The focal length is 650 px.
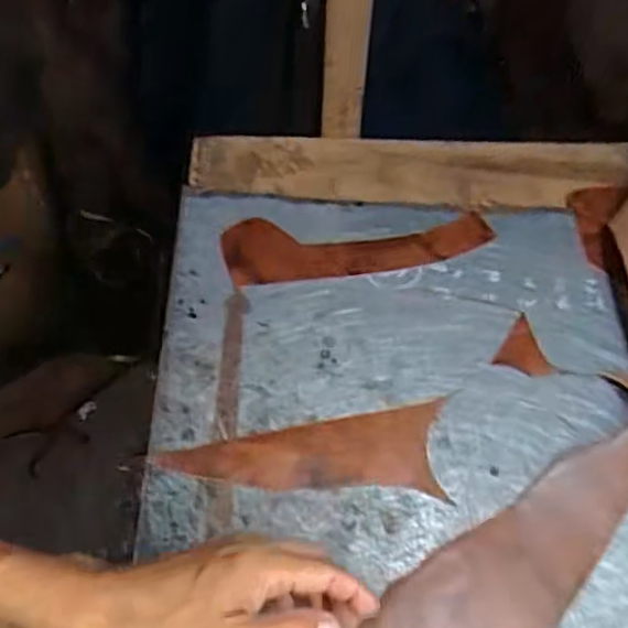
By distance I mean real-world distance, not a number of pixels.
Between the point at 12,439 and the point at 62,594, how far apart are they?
1.202 m

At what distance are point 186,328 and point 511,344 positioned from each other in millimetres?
260

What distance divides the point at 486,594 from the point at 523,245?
290mm

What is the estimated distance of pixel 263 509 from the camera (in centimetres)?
44.7

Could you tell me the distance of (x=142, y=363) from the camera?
145.8 centimetres

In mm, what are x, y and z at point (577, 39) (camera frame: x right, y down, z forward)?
(566, -589, 1400)

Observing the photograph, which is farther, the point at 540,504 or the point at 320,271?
the point at 320,271

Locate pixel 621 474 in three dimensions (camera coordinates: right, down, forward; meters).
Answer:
(0.217, 0.113, 0.460)

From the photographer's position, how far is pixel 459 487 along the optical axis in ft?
1.524

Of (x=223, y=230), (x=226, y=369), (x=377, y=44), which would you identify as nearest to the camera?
(x=226, y=369)

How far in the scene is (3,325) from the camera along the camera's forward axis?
1352 mm

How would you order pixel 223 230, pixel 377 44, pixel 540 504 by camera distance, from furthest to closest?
1. pixel 377 44
2. pixel 223 230
3. pixel 540 504

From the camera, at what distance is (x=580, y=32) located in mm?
1387

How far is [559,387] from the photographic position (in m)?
0.505

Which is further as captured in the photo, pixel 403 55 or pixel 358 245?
pixel 403 55

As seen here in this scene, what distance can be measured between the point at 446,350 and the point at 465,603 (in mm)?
185

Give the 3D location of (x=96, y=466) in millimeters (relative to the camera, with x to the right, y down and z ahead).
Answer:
(-461, 323, 1383)

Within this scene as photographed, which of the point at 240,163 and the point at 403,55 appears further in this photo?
the point at 403,55

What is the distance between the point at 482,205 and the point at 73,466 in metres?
1.111

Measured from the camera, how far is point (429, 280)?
1.809 feet

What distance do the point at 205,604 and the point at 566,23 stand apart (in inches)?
55.92

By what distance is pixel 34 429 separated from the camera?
1.397m

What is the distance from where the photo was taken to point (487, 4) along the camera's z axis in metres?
1.294
